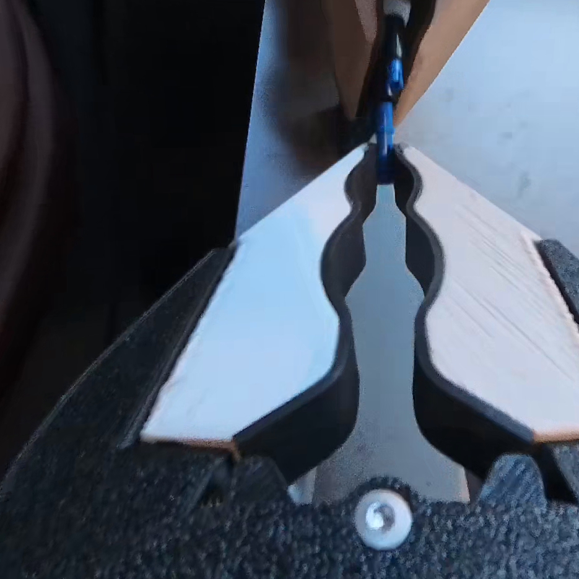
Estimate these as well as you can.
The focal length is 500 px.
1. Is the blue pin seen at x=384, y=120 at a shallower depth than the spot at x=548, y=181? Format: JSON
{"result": true}
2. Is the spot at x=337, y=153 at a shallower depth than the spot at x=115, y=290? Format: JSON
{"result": true}
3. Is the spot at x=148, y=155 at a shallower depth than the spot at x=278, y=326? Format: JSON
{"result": false}
